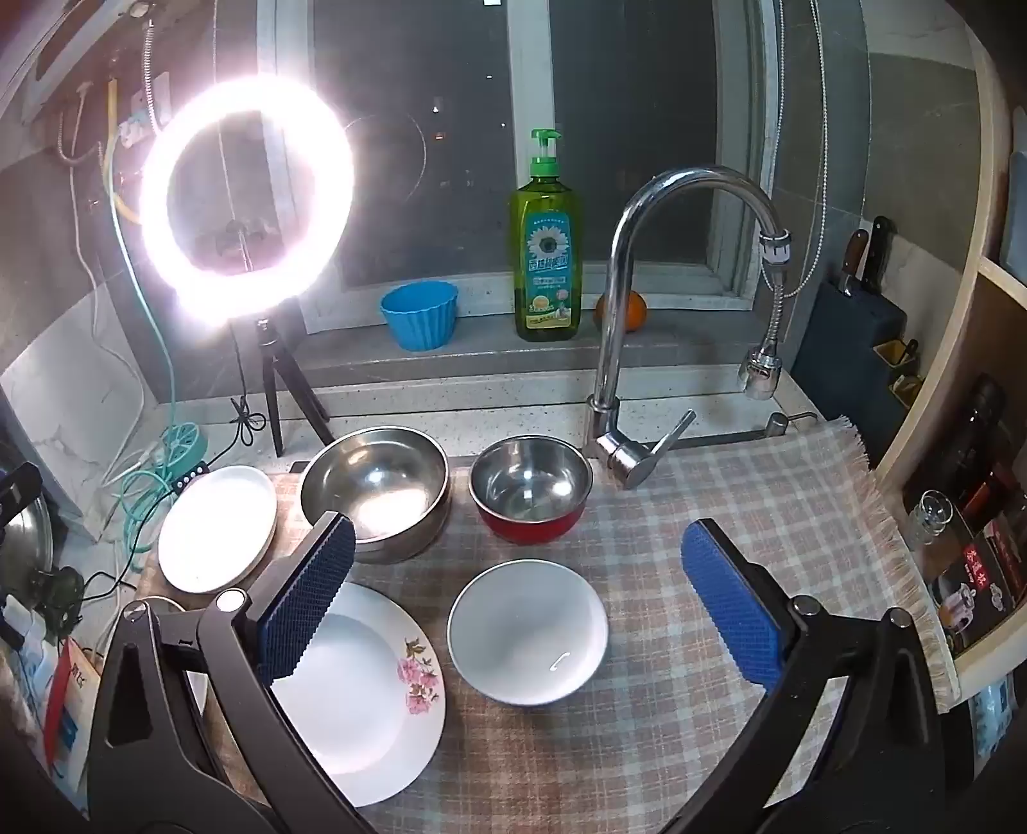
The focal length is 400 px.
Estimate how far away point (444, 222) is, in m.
0.544
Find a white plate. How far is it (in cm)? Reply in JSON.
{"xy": [365, 696], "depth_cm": 23.1}
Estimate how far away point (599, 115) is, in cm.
44.9
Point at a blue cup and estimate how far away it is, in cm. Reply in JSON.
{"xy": [425, 314], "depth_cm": 49.1}
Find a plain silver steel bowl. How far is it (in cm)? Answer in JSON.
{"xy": [386, 479], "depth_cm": 38.2}
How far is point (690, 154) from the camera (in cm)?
49.6
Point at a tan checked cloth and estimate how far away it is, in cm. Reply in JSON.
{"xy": [789, 502], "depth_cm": 36.1}
